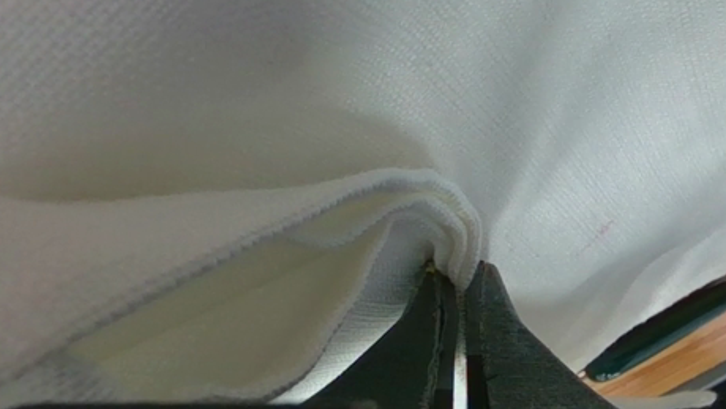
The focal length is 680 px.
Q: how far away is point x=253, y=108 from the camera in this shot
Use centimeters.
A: 10.0
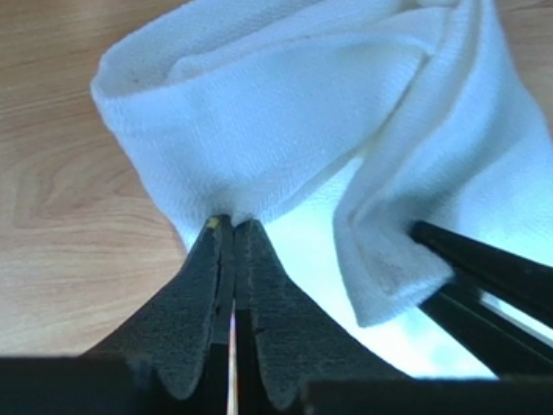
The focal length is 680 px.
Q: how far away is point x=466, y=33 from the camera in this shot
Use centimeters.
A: 14.3
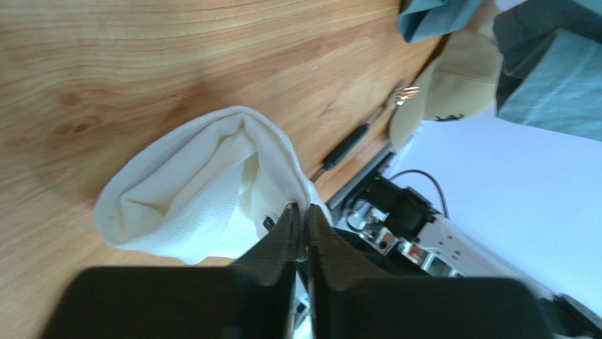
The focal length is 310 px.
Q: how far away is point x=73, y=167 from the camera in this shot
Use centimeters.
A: 10.9
